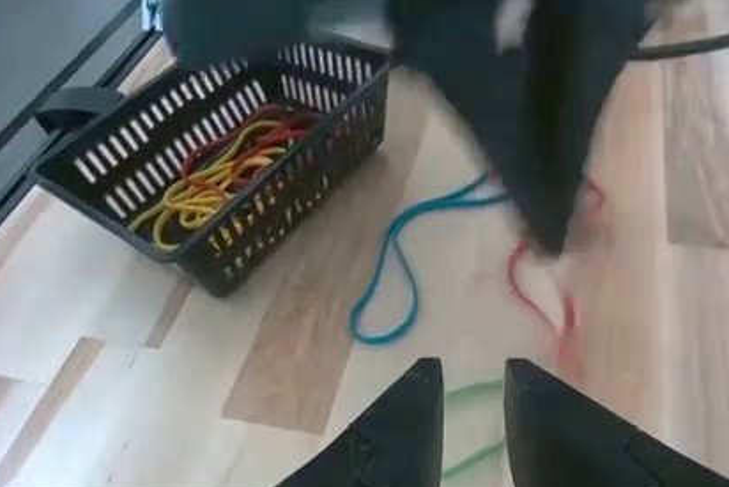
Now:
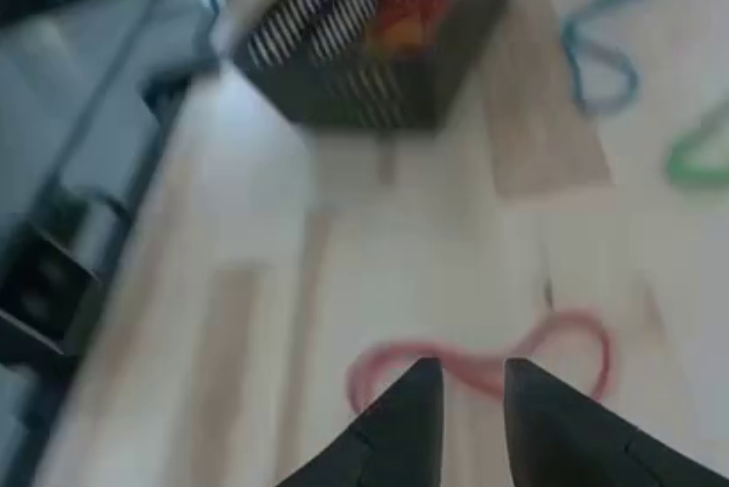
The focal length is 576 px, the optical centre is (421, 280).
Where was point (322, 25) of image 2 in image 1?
[186, 131]
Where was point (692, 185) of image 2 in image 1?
hidden
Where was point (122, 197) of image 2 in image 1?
out of view
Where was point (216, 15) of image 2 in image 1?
[151, 42]
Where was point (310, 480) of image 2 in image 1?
on the gripper
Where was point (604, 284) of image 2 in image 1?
out of view
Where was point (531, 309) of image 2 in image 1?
out of view
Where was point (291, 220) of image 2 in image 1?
[64, 341]
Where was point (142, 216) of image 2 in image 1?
out of view
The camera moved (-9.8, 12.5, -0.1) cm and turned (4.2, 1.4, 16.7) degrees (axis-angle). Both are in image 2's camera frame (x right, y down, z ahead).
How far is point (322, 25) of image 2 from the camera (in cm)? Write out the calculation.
Same point in image 1: (186, 131)
Lens distortion: small
Without the rotation = (186, 131) rotated by (-4.2, -1.4, -16.7) degrees = (145, 249)
Parallax in y = 249 - 25 = 224 px
Pixels from centre = 249 - 280 = -31 px
Depth = (focal length * move down - pixels from centre * move ahead) / parallax = (576 * 12.5 - (-31) * (-0.1)) / 224 = (7200 - 3.1) / 224 = 7196.9 / 224 = 32.1 cm
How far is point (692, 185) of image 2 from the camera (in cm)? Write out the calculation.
Same point in image 1: hidden, so can't triangulate
Depth ~ 21.1 cm
